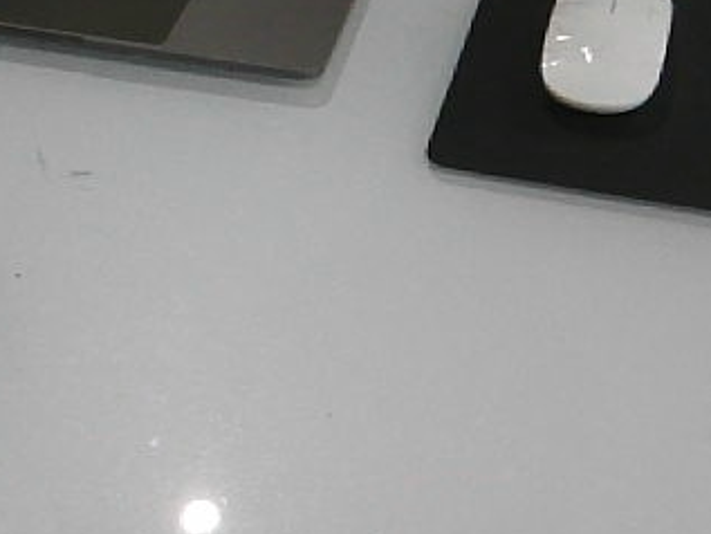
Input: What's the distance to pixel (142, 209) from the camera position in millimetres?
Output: 500mm
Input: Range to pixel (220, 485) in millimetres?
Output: 395mm
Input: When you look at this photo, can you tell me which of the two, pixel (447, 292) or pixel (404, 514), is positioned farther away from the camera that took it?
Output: pixel (447, 292)
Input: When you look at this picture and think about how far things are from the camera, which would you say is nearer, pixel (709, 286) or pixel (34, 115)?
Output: pixel (709, 286)
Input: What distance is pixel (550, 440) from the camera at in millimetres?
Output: 410mm
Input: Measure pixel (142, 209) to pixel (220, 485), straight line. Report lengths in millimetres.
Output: 156mm
